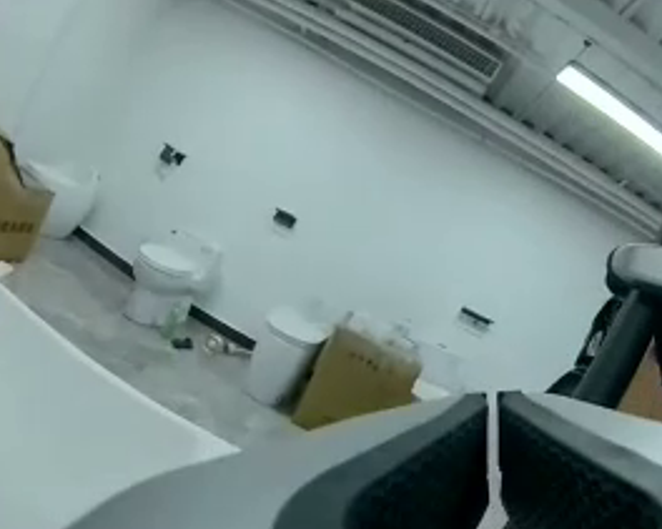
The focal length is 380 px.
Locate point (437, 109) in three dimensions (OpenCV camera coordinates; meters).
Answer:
(0.859, -1.355, 3.038)

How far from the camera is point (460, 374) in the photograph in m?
2.918

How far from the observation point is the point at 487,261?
3.065m

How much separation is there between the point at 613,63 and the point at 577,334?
7.968 ft

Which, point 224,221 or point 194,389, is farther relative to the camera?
point 224,221

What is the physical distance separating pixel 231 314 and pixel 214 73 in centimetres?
204.6

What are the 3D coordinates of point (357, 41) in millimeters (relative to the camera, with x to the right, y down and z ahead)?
(102, -1726, 2721)

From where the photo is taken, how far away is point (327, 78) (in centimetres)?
317.3

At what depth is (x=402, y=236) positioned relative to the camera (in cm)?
314.1

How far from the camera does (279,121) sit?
3.228 metres

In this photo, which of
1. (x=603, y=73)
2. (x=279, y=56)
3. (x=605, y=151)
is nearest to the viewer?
(x=603, y=73)

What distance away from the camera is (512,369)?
304.2 cm

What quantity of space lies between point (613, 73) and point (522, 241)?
165.3 cm

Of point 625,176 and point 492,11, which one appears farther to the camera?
point 625,176

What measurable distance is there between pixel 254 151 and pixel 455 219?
1.789 meters

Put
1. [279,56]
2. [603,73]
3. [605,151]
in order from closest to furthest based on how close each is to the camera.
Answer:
1. [603,73]
2. [605,151]
3. [279,56]

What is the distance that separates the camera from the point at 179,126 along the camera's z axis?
3.323m

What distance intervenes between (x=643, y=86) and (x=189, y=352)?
3557 mm

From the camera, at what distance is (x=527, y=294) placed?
3025mm

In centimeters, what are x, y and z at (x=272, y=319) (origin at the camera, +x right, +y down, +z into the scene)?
(-37.0, 34.2, 252.0)

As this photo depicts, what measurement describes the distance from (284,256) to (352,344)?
1205mm

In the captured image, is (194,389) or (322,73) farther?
(322,73)

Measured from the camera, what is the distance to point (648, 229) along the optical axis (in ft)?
9.032
